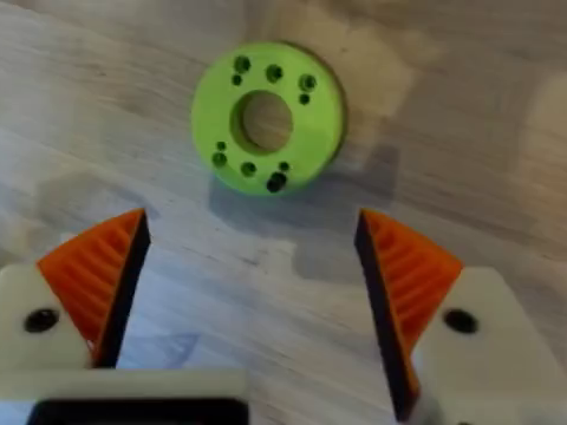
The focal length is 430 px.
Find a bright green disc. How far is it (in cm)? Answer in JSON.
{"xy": [266, 66], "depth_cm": 23.5}
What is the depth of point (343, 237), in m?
0.272
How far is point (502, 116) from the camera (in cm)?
22.3
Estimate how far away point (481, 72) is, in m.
0.221
